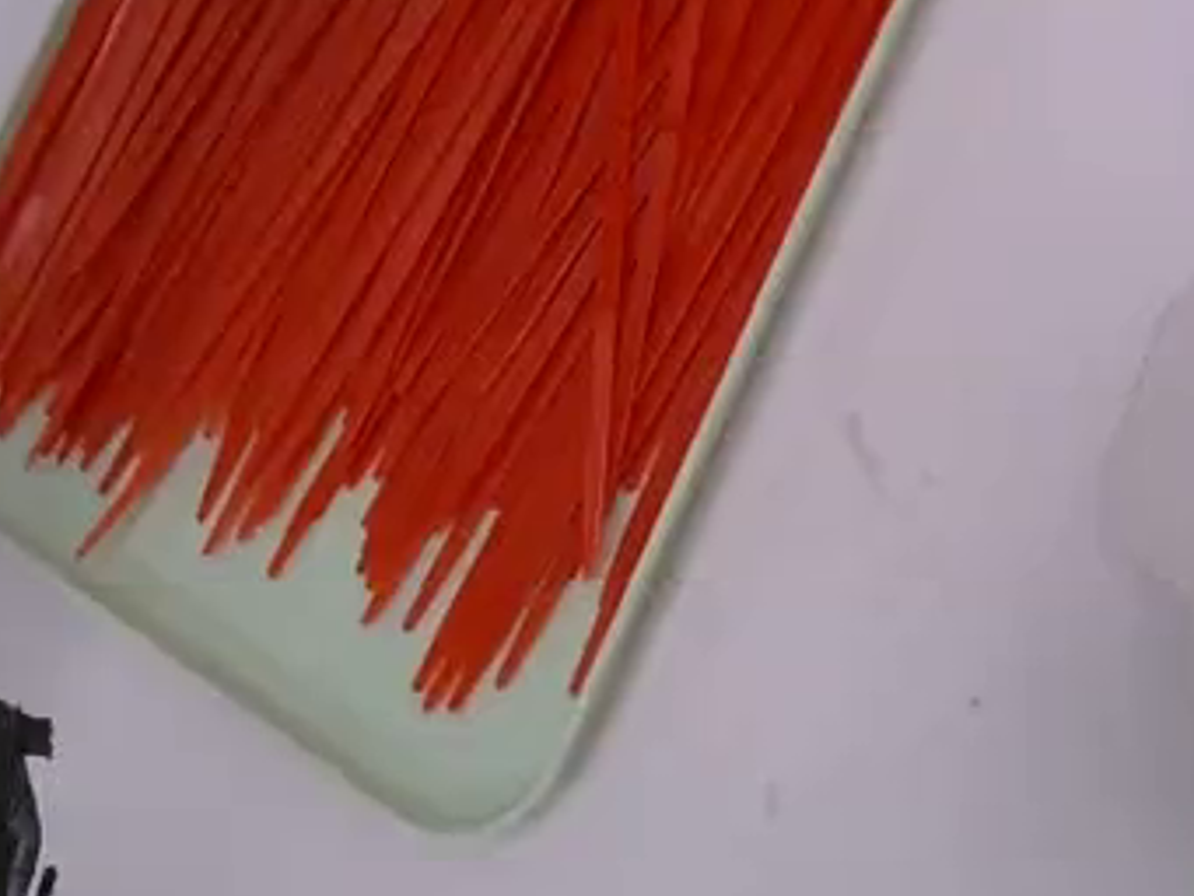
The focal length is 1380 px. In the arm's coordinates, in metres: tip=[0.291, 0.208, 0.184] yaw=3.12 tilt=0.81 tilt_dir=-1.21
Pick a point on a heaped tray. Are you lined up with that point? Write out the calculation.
Heaped tray: pixel (285, 645)
Spot straight below the gripper: (1074, 695)
Gap right in the picture ≈ -0.201 m
Gap up in the picture ≈ 0.014 m
Picture right, in the arm's axes = (cos(yaw), sin(yaw)) = (cos(3.12), sin(3.12)) = (-1.000, 0.022)
Picture up, in the arm's axes = (-sin(yaw), cos(yaw)) = (-0.022, -1.000)
Move = gap right · picture right + gap up · picture up = -0.201 · (-1.000, 0.022) + 0.014 · (-0.022, -1.000) = (0.201, -0.018) m
Goal = tip + move = (0.291, 0.208) + (0.201, -0.018) = (0.492, 0.190) m
Length of the move = √(0.201² + (-0.018)²) = 0.202 m
Lined up (within 0.02 m)? 0.202 ≥ 0.02, so no
